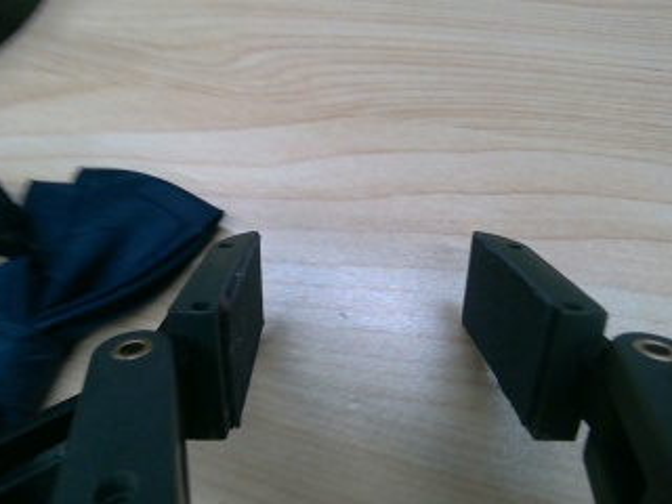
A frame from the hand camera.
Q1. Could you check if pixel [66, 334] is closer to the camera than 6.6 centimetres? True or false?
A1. False.

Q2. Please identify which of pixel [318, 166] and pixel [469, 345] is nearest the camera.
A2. Pixel [469, 345].

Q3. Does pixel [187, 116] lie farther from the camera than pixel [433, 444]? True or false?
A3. True.

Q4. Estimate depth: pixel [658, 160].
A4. 13.6 centimetres.

